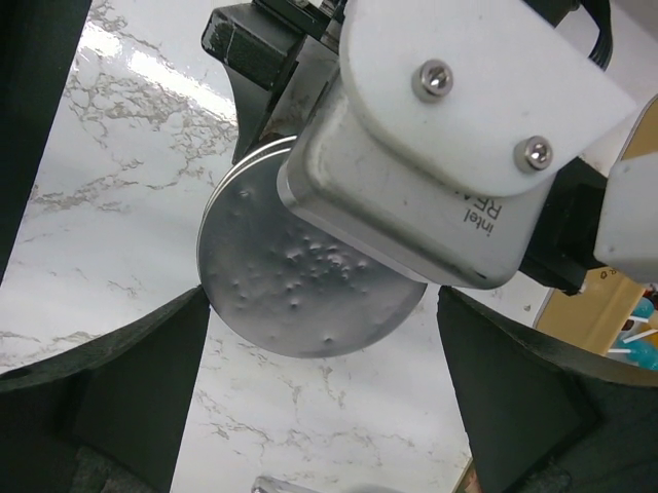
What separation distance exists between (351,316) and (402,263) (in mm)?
79

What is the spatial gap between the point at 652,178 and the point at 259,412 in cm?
28.7

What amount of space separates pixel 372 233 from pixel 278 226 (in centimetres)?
7.6

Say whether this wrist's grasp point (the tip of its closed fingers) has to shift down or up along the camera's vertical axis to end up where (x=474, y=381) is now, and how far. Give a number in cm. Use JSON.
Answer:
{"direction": "down", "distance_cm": 1.8}

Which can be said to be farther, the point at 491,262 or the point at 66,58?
the point at 66,58

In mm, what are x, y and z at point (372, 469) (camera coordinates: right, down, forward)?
(37, 181, 325)

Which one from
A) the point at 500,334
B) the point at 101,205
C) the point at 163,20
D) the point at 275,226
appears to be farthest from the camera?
the point at 101,205

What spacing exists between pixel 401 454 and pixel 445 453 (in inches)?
1.44

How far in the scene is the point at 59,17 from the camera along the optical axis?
200mm

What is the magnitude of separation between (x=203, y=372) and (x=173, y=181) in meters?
0.14

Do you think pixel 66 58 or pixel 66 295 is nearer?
pixel 66 58

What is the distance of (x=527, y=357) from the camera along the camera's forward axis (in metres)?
0.09

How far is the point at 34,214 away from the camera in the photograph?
23.2 cm

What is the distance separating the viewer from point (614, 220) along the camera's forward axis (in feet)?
0.21

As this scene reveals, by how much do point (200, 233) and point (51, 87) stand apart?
15.1 centimetres

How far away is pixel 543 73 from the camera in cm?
6.1

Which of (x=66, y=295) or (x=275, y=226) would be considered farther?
(x=66, y=295)

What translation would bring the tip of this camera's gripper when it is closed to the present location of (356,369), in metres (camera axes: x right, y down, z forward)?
(0.023, 0.066, 0.137)

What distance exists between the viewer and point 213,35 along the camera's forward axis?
0.329 feet

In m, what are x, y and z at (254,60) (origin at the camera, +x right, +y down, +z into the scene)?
(-0.019, -0.048, 0.103)

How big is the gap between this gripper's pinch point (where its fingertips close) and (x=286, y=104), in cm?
12.0

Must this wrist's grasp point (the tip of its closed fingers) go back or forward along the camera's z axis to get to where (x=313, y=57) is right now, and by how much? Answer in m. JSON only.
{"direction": "forward", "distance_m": 0.059}

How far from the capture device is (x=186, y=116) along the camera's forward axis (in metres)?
0.22

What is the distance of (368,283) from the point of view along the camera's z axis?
14.4 cm

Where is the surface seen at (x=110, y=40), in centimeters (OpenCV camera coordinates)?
(-11.0, -10.5, 20.1)

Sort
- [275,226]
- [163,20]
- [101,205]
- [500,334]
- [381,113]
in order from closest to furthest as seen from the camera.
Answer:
[381,113], [500,334], [275,226], [163,20], [101,205]

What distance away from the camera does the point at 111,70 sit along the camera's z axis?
20.6 centimetres
